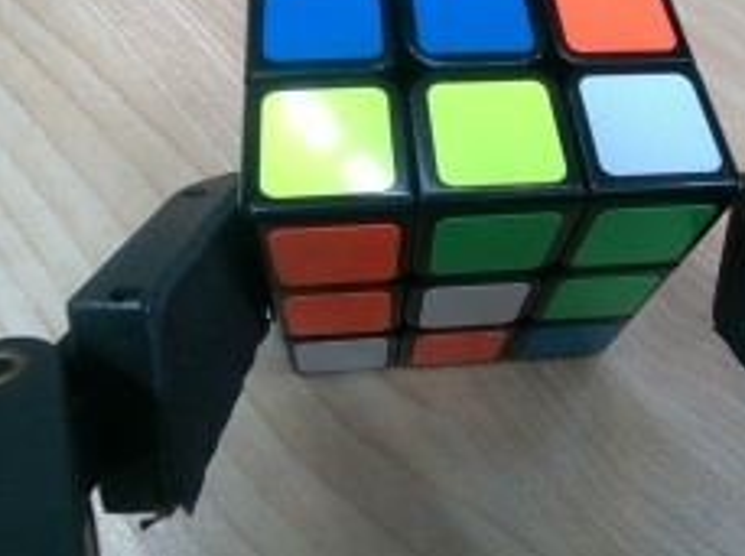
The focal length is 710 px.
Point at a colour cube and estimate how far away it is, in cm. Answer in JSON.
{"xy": [492, 180], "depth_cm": 6.7}
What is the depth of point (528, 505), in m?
0.112
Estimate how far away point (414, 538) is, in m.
0.108
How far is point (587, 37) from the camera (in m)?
0.076
